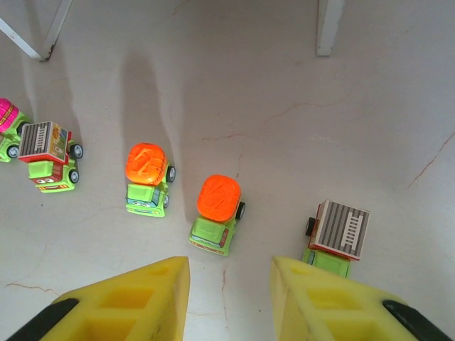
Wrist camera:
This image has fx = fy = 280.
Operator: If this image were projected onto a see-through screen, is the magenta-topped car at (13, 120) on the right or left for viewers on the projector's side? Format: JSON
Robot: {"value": "left"}
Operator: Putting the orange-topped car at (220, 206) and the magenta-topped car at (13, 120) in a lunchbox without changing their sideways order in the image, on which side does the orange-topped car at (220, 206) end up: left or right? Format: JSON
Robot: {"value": "right"}
